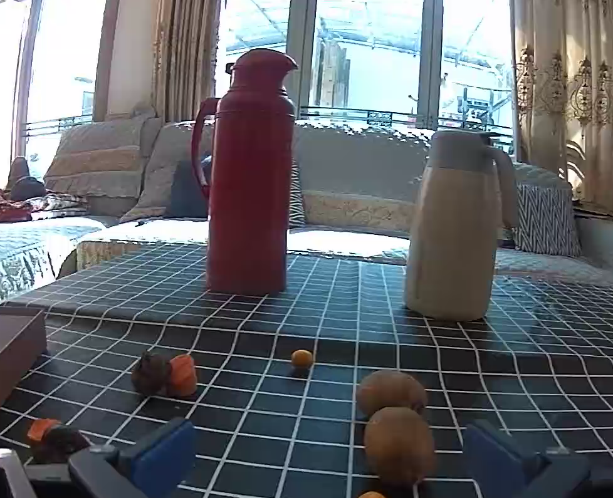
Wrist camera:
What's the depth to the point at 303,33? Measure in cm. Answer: 252.7
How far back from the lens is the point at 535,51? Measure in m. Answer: 2.215
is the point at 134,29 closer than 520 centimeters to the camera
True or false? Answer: True.
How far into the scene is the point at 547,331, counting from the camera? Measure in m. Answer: 0.583
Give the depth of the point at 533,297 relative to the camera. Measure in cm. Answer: 77.8
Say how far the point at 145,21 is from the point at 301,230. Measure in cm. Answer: 181.0
